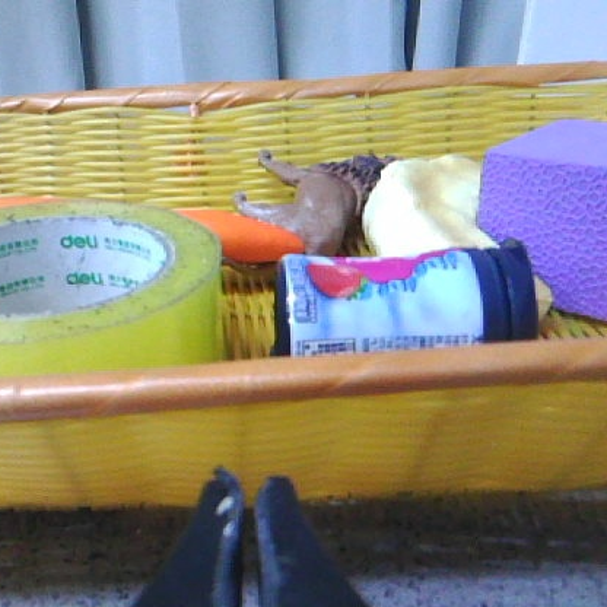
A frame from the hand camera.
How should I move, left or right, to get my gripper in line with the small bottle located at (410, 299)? The answer is right.
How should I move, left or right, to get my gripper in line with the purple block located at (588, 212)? The answer is right.
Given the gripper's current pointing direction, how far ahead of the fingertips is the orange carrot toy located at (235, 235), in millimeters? Looks like 205 mm.
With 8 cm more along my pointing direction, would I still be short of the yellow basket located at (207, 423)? No.
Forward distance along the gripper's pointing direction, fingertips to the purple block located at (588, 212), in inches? Still 6 in.
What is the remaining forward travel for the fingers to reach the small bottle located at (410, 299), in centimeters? Looks like 11 cm.
